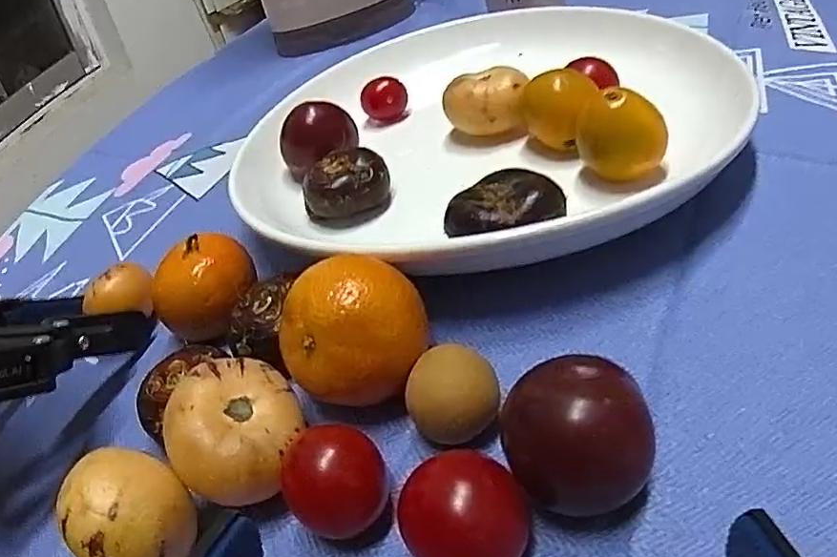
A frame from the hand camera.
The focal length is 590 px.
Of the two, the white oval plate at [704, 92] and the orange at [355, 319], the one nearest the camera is the orange.
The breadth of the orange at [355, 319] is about 4.5 cm.
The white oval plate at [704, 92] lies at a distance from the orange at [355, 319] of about 21.3 cm.
